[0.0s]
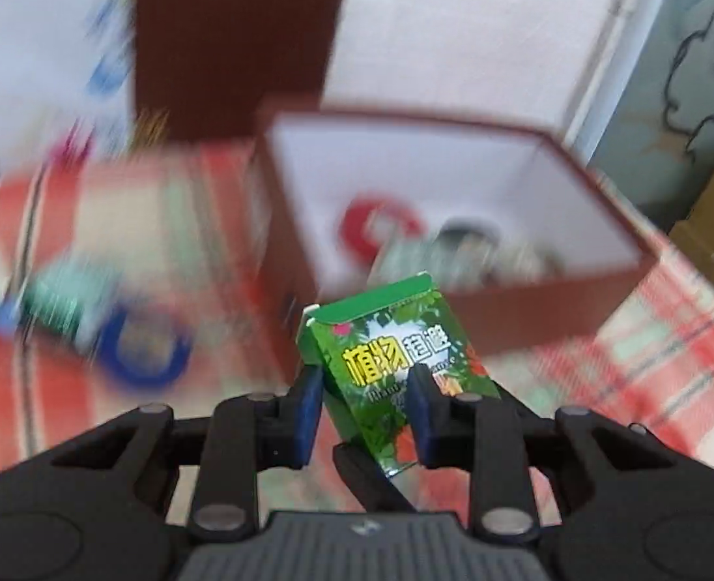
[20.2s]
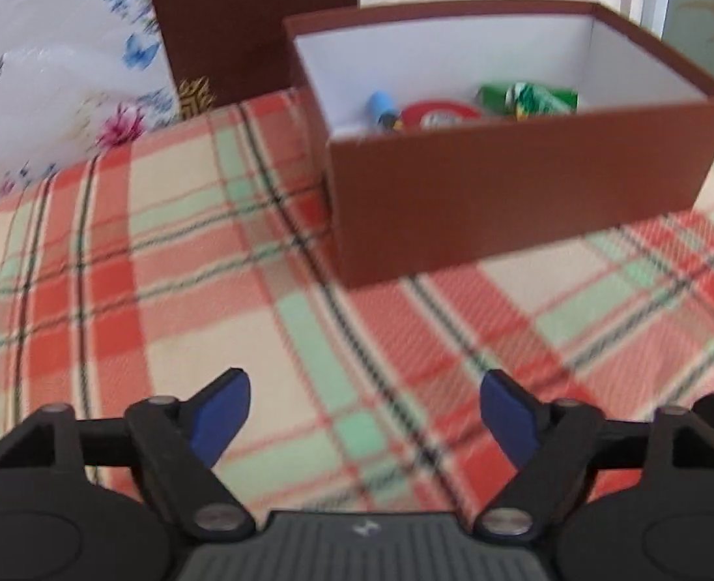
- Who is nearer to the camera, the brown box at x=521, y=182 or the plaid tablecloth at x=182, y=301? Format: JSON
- {"result": "brown box"}
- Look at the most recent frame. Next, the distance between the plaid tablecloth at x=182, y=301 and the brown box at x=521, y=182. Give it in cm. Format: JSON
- {"result_cm": 20.7}
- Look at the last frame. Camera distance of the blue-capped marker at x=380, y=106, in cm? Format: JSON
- {"result_cm": 36.8}
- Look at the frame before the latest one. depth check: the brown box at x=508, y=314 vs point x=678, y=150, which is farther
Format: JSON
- {"result": "point x=678, y=150"}
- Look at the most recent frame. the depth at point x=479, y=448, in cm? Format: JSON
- {"result_cm": 20.9}
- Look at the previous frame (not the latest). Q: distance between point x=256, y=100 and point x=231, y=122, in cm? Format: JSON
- {"result_cm": 3.4}
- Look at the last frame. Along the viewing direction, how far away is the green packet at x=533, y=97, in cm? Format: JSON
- {"result_cm": 30.6}
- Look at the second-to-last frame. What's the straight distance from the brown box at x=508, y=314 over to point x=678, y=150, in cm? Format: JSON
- {"result_cm": 109.5}
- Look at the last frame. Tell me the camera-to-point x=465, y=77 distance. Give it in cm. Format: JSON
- {"result_cm": 38.1}
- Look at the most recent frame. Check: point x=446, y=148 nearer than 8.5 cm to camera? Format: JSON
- {"result": false}
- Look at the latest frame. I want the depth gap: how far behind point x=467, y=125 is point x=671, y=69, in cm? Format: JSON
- {"result_cm": 8.1}
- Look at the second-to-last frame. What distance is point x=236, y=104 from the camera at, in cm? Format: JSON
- {"result_cm": 45.8}
